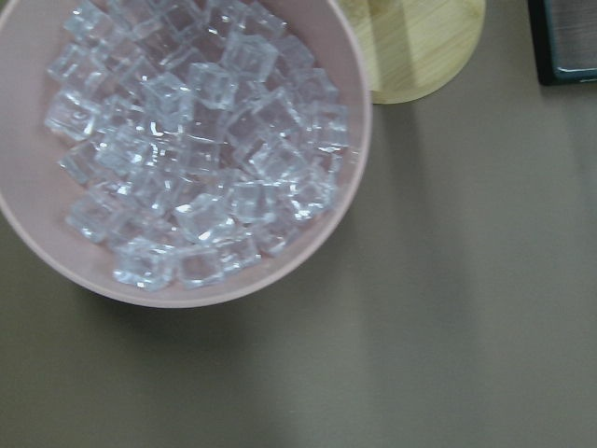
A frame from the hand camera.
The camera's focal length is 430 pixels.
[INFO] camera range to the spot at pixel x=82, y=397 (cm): 30.9
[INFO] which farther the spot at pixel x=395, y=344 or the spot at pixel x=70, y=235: spot at pixel x=395, y=344
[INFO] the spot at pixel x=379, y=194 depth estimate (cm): 32.2
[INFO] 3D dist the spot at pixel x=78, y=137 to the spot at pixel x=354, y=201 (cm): 18.8
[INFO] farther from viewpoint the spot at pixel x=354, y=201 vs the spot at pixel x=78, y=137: spot at pixel x=354, y=201
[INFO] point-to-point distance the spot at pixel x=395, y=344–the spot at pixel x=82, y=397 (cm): 22.9
